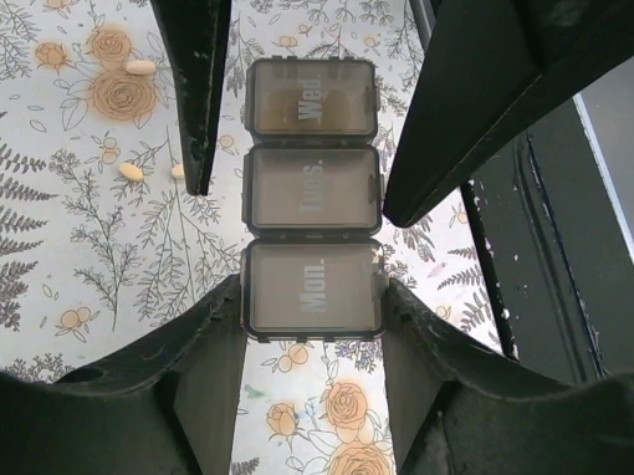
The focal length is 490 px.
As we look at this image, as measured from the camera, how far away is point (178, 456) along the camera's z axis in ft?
0.250

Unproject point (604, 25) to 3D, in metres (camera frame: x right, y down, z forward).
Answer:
(0.047, -0.035, 0.078)

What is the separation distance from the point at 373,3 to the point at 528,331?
28.9cm

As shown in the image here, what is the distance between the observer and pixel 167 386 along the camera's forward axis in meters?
0.071

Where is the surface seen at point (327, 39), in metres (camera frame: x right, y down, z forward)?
(0.008, -0.157, 0.380)

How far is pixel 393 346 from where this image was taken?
0.122 meters

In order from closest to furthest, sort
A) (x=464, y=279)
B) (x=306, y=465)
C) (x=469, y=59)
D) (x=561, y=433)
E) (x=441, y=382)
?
(x=561, y=433)
(x=441, y=382)
(x=469, y=59)
(x=306, y=465)
(x=464, y=279)

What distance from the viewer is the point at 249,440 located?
0.924 ft

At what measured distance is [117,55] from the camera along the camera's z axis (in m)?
0.338

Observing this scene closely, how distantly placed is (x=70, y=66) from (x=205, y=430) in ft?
1.042

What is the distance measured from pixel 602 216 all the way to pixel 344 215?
32.4 cm

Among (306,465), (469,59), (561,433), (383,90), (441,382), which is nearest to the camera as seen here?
(561,433)

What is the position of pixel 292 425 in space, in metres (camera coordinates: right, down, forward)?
(-0.014, 0.111, 0.289)

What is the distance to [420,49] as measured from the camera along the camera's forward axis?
39.6cm

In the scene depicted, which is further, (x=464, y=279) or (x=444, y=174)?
(x=464, y=279)

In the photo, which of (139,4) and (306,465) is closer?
(306,465)

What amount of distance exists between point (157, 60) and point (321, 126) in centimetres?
25.0

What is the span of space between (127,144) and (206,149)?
0.240m

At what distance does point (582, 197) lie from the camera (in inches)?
14.96

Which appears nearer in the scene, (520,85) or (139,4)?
(520,85)

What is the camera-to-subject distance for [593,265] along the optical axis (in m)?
0.363

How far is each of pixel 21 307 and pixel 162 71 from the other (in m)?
0.181

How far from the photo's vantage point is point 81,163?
31.0cm
